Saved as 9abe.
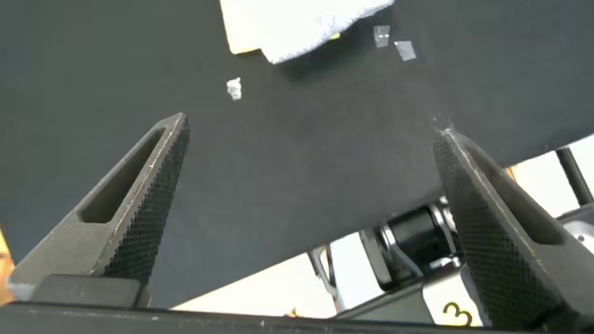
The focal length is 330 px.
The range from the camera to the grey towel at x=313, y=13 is 0.376 meters.
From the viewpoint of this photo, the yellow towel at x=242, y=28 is 0.407 meters away.
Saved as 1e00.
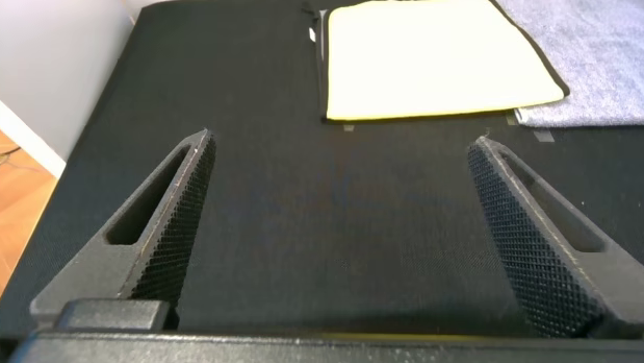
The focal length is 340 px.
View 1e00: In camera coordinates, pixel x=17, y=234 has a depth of 1.104 meters.
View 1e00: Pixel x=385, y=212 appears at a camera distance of 0.357 meters.
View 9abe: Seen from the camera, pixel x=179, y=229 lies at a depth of 0.413 meters.
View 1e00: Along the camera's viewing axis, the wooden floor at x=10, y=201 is 1.201 meters out.
